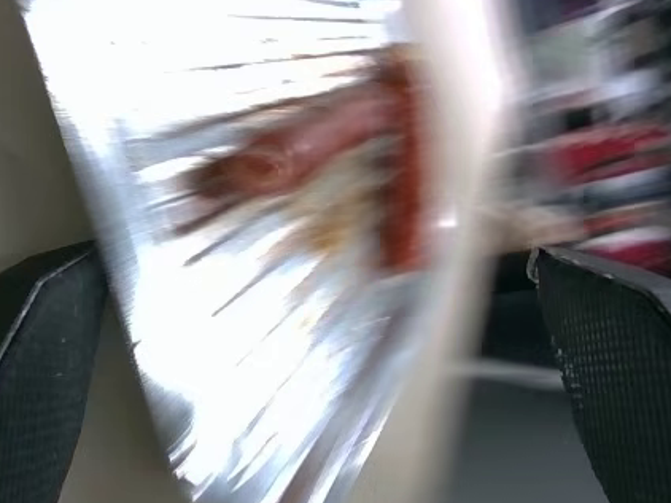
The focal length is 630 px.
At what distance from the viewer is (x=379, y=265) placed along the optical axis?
0.712ft

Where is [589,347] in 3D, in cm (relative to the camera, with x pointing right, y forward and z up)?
(3.4, 8.9, -1.3)

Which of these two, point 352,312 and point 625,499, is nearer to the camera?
point 625,499

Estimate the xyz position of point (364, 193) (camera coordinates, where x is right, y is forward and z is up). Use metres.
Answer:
(0.009, 0.210, 0.019)

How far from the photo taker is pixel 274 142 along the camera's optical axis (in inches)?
5.88

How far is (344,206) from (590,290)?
0.362 ft

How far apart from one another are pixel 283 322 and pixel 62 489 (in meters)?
0.077

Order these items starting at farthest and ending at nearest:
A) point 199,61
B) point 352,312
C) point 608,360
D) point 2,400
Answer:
point 352,312
point 199,61
point 608,360
point 2,400

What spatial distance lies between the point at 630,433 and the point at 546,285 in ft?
0.092

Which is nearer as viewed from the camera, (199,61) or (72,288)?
(72,288)

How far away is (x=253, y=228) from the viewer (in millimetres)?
142

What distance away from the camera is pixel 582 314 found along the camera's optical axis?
9.1 centimetres

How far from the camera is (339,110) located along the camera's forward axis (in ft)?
0.616

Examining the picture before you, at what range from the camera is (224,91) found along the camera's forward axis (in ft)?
0.438

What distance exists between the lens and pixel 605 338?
3.36 inches

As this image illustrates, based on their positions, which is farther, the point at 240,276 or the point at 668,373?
the point at 240,276

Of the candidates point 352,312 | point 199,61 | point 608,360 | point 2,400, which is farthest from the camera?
point 352,312

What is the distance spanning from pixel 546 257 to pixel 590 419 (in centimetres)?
2.5

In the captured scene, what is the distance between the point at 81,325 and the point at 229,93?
70mm

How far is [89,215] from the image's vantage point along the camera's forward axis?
0.300ft

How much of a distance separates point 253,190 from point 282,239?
0.083 feet

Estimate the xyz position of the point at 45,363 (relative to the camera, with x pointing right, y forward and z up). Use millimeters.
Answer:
(-33, 70, -13)

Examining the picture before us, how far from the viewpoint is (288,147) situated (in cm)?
15.2
